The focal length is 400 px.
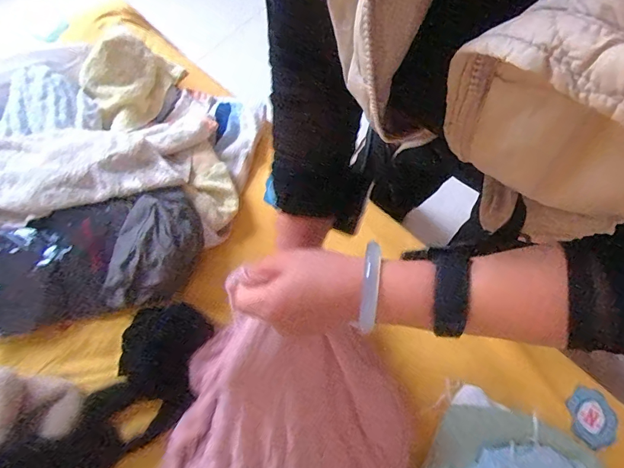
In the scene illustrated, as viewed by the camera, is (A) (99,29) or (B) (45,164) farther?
(A) (99,29)

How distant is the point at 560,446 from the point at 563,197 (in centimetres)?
48.3

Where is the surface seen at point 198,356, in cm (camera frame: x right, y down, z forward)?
(-16.3, 17.9, 60.4)

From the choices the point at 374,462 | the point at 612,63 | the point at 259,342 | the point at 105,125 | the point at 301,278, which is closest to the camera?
the point at 612,63

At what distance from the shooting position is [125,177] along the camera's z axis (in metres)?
0.615

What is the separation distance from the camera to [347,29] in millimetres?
241

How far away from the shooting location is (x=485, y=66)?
17.4cm

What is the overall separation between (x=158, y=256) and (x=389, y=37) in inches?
19.46

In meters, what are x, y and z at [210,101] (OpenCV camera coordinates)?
(-0.178, -0.235, 0.734)

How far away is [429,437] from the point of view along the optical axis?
0.572 metres

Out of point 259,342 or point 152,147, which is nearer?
point 259,342

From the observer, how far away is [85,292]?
61.4 centimetres

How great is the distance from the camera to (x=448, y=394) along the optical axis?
0.585 m

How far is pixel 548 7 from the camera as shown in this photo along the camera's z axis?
0.424 feet

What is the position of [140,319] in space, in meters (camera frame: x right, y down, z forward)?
(-0.250, 0.126, 0.616)

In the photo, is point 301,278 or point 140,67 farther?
point 140,67

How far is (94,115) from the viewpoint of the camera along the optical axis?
2.216 ft

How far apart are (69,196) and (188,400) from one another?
335mm

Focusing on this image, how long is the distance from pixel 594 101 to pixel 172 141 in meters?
0.633

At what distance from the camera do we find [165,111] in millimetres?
733

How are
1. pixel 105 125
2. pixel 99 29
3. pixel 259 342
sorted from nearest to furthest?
pixel 259 342
pixel 105 125
pixel 99 29

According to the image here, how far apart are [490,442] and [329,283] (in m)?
0.410

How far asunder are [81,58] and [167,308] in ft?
1.420
